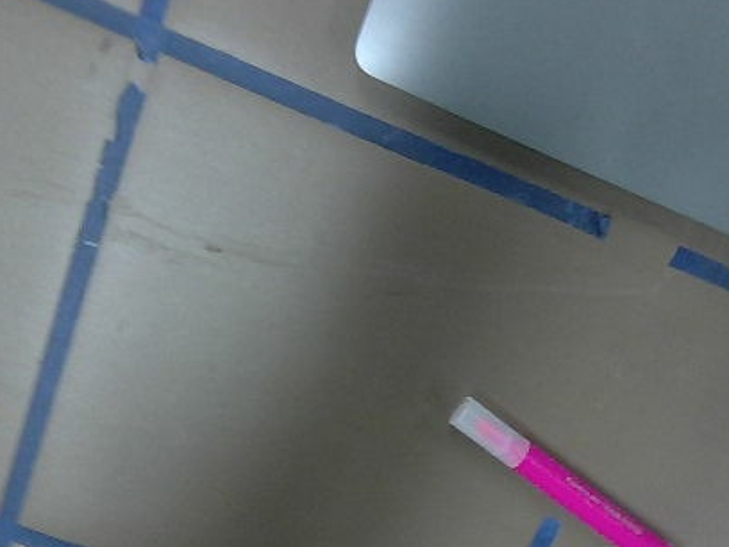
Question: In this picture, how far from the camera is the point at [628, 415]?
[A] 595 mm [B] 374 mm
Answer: [B] 374 mm

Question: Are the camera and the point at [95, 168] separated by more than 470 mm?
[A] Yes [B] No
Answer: [B] No

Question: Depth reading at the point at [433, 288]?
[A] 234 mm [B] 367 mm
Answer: [B] 367 mm

